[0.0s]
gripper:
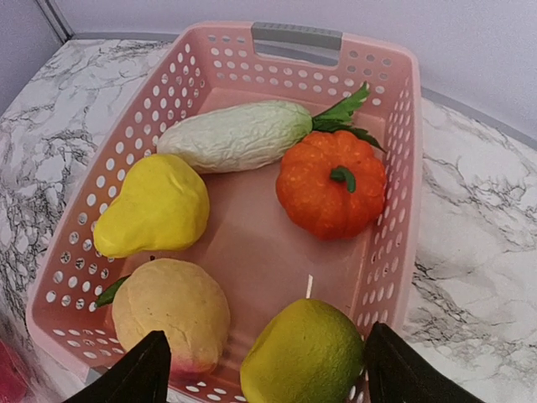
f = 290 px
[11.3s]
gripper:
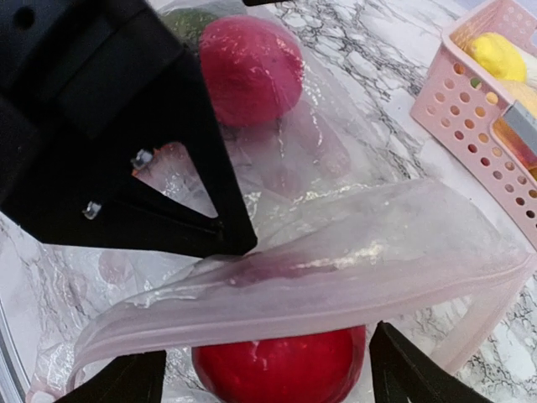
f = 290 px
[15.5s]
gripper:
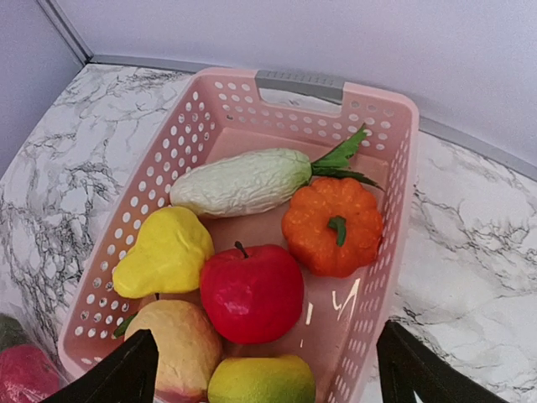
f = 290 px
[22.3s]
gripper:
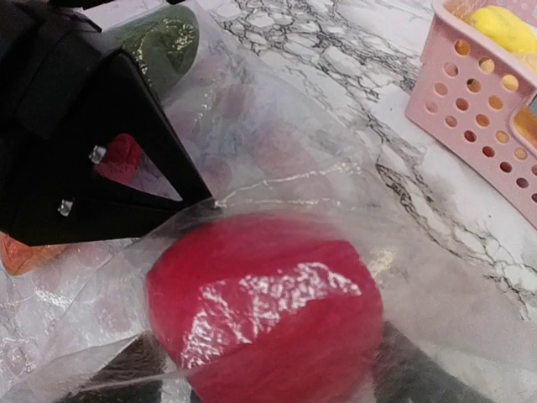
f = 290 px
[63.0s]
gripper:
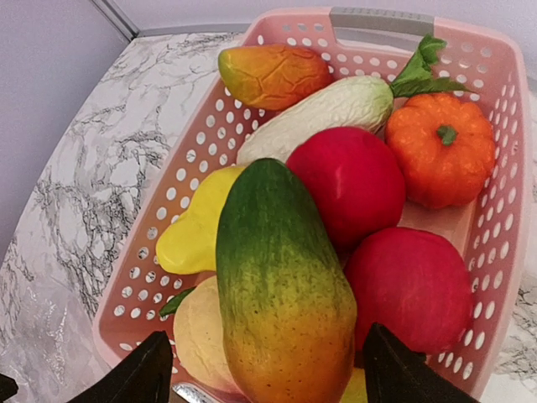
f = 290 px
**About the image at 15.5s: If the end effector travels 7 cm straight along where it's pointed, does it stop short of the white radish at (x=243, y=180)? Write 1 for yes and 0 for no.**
1

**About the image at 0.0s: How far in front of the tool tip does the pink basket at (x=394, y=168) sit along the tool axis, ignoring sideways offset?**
13 cm in the pointing direction.

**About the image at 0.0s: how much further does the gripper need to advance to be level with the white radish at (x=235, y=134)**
Roughly 15 cm.

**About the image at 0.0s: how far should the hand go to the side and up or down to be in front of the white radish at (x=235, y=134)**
Move 2 cm to the left and 4 cm up to align with the white radish at (x=235, y=134).

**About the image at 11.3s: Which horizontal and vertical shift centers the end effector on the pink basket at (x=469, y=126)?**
15 cm to the right and 6 cm up in the end effector's frame.

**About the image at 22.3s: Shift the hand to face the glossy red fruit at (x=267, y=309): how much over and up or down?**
0 cm to the left and 3 cm up, then it's aligned.

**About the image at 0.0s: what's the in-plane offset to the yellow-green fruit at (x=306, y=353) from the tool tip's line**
Roughly 2 cm to the right and 3 cm down.

